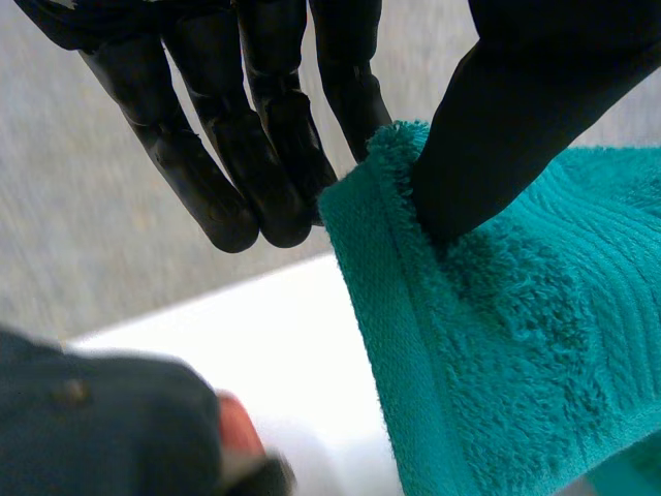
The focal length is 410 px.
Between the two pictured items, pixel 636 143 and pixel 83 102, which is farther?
pixel 636 143

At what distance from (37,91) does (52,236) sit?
0.192m

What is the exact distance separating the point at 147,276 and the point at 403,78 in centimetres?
52.9

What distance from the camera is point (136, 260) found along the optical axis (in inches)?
24.30

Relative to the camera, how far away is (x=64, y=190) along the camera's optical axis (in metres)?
0.556

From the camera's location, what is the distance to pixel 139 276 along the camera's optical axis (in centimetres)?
62.6

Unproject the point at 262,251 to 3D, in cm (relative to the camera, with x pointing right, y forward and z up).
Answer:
(-11.5, 68.0, 0.0)

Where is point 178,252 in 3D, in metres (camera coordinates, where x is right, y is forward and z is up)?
(-0.240, 0.635, -0.002)

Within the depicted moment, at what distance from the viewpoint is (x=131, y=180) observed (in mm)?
582

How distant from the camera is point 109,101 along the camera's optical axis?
54.3 centimetres

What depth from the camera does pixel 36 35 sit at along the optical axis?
0.498 meters

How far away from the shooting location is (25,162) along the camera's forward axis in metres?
0.531

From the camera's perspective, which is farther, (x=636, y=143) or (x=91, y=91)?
(x=636, y=143)

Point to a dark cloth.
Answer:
[104,424]

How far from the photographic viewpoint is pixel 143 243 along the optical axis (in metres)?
0.613

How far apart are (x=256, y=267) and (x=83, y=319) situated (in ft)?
0.903

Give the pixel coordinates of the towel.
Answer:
(516, 352)
